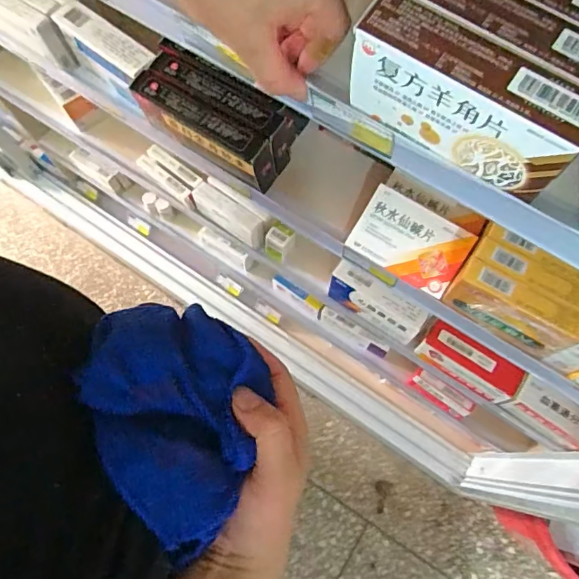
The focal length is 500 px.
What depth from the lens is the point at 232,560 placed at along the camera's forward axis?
0.311 metres

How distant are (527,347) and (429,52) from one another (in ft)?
1.113

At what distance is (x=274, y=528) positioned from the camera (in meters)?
0.299

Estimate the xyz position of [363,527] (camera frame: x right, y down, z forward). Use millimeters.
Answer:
(168, 540, 1151)

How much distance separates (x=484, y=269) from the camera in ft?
1.488

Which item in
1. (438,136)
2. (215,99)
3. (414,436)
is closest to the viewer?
(438,136)

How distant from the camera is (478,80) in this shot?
0.852 feet

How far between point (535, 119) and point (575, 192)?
0.099m

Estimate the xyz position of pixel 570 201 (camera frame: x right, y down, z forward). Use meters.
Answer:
(0.186, -0.058, 0.327)

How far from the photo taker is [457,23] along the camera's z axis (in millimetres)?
272

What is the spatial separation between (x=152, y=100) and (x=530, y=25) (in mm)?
375

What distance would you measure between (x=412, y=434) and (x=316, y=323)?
37.6cm

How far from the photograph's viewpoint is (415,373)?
90.0 centimetres

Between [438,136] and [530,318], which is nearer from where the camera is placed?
[438,136]

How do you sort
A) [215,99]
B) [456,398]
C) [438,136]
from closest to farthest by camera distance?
[438,136], [215,99], [456,398]

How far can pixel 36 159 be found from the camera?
4.184ft

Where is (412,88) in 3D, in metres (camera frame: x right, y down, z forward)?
(0.071, -0.116, 0.286)

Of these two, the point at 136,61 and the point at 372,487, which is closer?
the point at 136,61

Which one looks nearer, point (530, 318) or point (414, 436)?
point (530, 318)

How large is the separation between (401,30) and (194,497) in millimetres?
284

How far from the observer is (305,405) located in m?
1.239

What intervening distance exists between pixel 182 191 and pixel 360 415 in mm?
689

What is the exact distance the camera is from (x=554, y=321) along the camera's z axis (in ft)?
1.436
